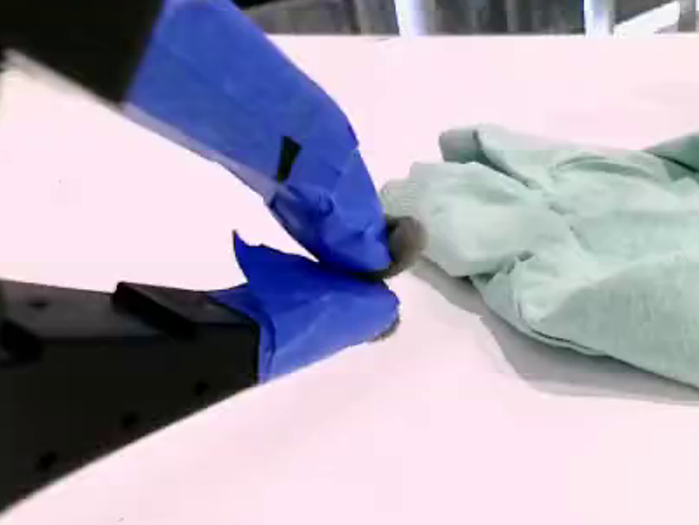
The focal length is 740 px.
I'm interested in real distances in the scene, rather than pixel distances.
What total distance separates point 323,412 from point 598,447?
3.23 inches

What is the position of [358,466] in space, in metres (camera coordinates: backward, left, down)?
(-0.195, -0.002, 0.059)

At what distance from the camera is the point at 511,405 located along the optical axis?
205mm

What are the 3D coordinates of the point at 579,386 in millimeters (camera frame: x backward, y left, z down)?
(-207, -66, 39)

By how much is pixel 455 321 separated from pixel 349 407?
0.184 feet

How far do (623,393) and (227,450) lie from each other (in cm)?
11.2

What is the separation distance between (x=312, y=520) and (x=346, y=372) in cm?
6.9

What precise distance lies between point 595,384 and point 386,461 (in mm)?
65

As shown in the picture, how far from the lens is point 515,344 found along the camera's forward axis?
0.235 metres

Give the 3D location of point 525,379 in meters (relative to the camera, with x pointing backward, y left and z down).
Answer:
(-0.216, -0.052, 0.038)

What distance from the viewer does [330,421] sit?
217mm

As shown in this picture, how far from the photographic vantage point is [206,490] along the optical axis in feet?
0.653

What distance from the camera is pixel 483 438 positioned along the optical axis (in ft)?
0.639

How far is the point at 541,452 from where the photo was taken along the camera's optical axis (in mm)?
184

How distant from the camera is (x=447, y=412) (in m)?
0.210

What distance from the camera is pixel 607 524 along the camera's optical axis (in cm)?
15.7

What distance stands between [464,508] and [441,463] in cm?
1.9

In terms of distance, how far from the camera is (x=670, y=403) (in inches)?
7.52
